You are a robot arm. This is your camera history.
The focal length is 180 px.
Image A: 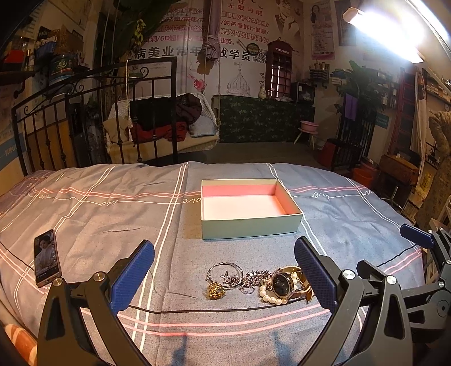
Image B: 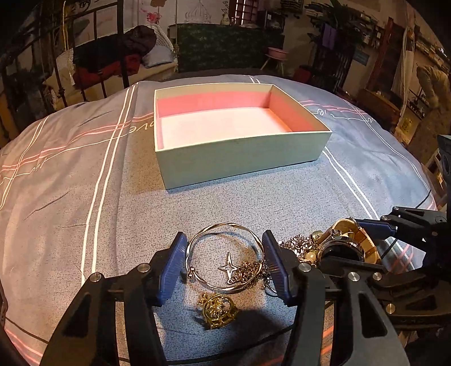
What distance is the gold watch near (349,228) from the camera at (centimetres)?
~12.9 cm
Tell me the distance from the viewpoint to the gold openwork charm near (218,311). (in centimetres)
~9.1 cm
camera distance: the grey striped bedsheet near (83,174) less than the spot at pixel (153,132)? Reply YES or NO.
YES
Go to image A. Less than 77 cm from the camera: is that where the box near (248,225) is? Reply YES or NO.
YES
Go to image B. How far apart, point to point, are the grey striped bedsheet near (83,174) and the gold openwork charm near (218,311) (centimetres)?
~23.1 cm
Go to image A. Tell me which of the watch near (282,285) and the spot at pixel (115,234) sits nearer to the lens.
the watch near (282,285)
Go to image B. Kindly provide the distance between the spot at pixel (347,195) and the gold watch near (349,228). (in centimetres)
~7.0 cm
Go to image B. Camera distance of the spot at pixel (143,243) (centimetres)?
~12.8 cm
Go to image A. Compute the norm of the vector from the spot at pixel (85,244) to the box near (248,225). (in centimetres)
~34.8 cm
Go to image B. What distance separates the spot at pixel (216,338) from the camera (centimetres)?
~8.2 cm
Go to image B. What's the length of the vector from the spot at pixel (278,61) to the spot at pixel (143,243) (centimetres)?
~318.8 cm
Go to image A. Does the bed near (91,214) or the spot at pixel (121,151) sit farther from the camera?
the spot at pixel (121,151)
